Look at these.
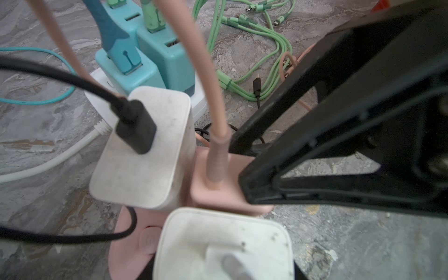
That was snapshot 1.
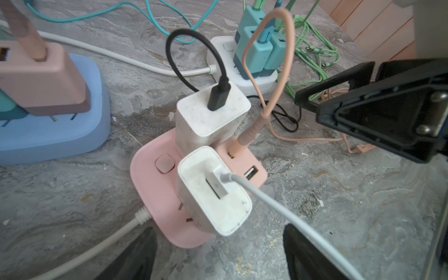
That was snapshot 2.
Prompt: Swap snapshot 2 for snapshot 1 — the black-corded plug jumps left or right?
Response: left

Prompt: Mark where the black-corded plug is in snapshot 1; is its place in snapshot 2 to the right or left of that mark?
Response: right

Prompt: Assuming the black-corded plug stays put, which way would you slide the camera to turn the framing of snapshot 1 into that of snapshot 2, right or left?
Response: left

